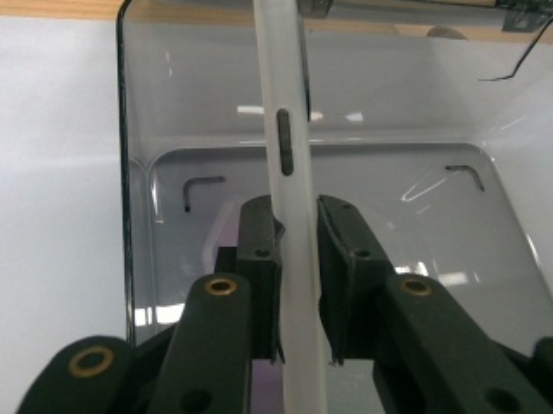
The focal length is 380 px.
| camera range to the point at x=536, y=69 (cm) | 20.0 |
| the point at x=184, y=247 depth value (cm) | 18.0 |
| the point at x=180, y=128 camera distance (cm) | 19.7 |
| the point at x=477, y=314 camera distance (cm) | 20.9 |
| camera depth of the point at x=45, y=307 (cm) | 15.4 |
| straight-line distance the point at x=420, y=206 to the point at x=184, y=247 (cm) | 14.1 |
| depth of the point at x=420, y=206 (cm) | 22.8 |
